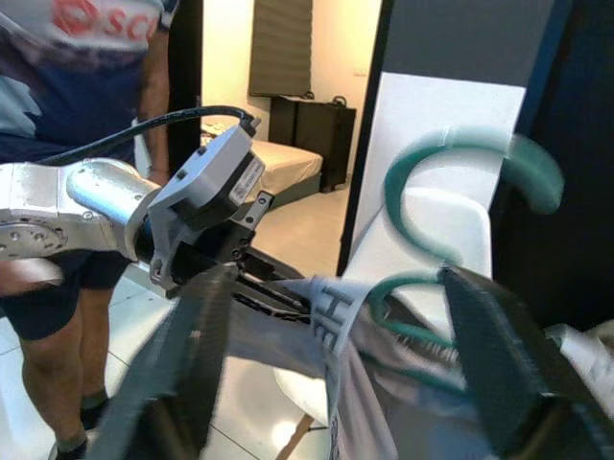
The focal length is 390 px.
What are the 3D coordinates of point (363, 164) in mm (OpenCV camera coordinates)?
(155, -158, 1038)

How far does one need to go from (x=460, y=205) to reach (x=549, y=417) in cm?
90.9

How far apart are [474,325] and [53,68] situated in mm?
763

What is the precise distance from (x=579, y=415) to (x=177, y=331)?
75 millimetres

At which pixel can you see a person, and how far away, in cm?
(91,67), 67.4 cm

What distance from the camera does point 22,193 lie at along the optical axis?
0.868 feet

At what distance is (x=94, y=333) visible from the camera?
0.995m

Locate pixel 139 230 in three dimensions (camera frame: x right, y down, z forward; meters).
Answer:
(-0.113, 0.005, 0.263)

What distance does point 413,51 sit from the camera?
92.9 centimetres

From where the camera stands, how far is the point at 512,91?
0.848 m

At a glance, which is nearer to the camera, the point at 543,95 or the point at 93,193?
the point at 93,193

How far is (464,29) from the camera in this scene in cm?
86.6

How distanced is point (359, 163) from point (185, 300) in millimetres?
989

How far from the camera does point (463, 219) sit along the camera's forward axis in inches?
35.57

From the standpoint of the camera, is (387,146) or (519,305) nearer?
(519,305)

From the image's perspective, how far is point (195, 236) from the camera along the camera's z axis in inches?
9.76

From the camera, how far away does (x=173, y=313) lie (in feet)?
0.276

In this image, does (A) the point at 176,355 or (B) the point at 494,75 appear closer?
(A) the point at 176,355
